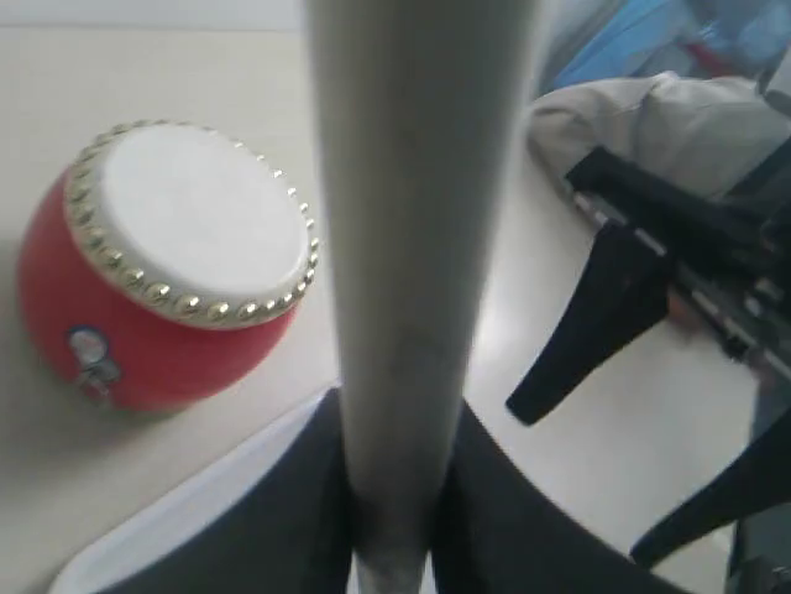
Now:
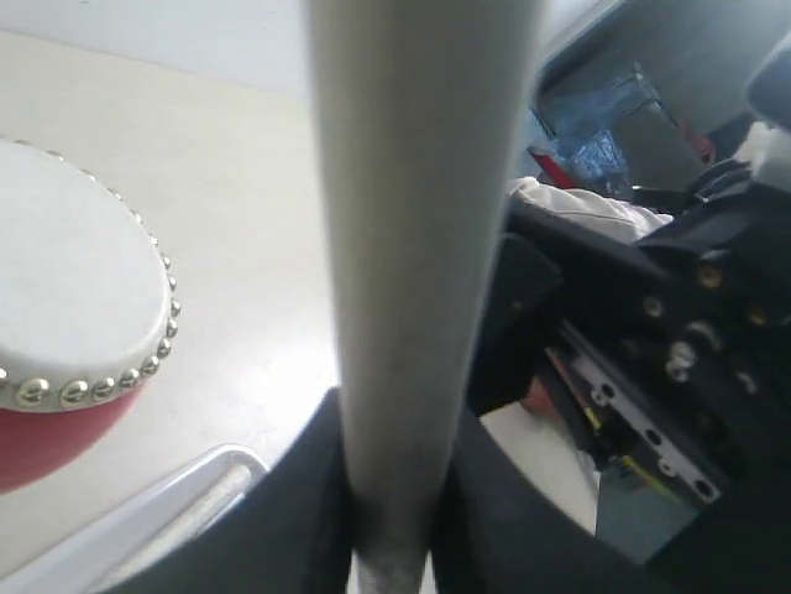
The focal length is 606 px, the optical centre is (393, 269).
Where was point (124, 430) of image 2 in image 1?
[288, 351]
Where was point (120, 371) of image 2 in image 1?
[276, 296]
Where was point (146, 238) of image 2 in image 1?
[285, 190]
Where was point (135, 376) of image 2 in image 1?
[287, 300]
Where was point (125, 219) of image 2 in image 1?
[265, 176]
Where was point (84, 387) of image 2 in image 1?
[251, 310]
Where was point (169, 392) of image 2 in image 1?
[321, 320]
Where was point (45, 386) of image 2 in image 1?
[224, 309]
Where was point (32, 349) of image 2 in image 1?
[211, 282]
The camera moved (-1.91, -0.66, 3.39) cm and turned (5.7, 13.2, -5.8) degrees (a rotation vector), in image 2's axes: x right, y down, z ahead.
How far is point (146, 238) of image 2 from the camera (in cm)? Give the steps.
Match in image 1: (285, 190)
Lens distortion: small
Corrected for the turn = (285, 190) rotated by (-5.7, -13.2, 5.8) degrees = (140, 229)
Parallax in y = 229 - 238 = -9 px, too small to triangulate
Depth ≈ 27.8 cm
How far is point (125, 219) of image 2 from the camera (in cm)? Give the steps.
Match in image 1: (265, 176)
Lens distortion: small
Corrected for the turn = (265, 176) rotated by (-5.7, -13.2, 5.8) degrees = (120, 212)
Parallax in y = 212 - 219 = -7 px, too small to triangulate
Depth ≈ 27.4 cm
